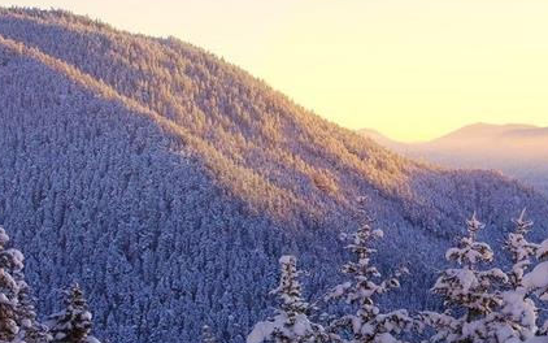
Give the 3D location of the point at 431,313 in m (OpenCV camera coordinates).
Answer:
(3.70, 3.33, 20.09)

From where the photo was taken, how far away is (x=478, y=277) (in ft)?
62.8

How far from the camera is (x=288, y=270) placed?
1706 centimetres

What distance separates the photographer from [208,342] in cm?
3238

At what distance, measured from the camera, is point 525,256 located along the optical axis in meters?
19.0

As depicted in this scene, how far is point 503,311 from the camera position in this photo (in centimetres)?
1836

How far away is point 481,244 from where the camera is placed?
63.9 feet

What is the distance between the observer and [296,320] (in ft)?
54.3

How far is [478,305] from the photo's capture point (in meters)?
19.1

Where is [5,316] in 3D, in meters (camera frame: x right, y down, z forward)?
(-5.96, 3.27, 20.44)

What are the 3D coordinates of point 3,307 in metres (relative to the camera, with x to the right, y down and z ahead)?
(-5.95, 3.03, 20.22)

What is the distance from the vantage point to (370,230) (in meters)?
21.7
